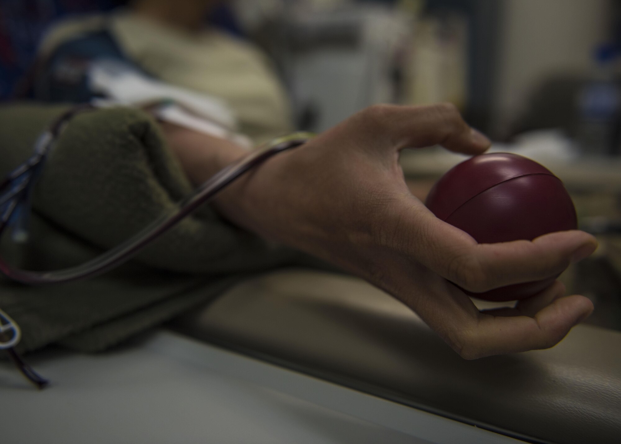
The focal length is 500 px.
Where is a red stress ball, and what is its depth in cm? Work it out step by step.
Pixel: (503, 206)
Edges: (446, 173), (574, 229)
Span in the image = √((574 - 446)² + (229 - 173)²) = 140 px
Real span ≈ 6.4 cm
Depth = focal length · real span / span in the image = 500 · 6.4 / 140 = 22.9 cm
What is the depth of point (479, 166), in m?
0.24
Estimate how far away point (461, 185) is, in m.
0.24
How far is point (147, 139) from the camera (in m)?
0.29
